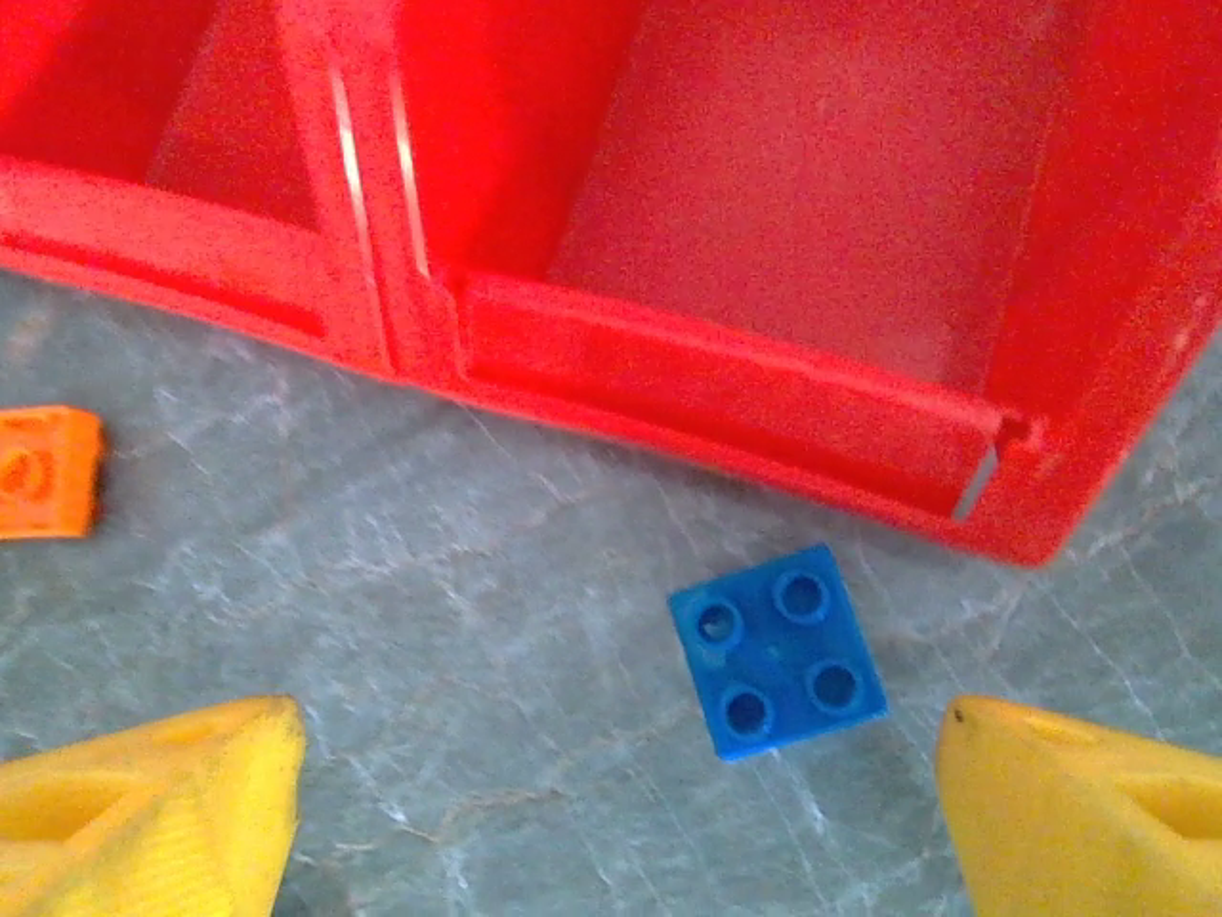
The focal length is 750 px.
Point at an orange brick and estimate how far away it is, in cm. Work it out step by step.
Location: (48, 444)
Opposite edges: (51, 407), (51, 537)
Size in pixels = 537 - 407 = 130 px
True size ≈ 3.2 cm
Depth = focal length × true size / size in pixels = 750 × 3.2 / 130 = 18.5 cm
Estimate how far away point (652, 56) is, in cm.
17.9
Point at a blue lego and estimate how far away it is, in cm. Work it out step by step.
Location: (770, 635)
Opposite edges: (750, 570), (805, 739)
Size in pixels = √((805 - 750)² + (739 - 570)²) = 178 px
True size ≈ 3.1 cm
Depth = focal length × true size / size in pixels = 750 × 3.1 / 178 = 13.1 cm
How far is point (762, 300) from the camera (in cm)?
16.4
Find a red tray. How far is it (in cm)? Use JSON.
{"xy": [871, 256], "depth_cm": 16.1}
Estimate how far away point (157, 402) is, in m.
0.195
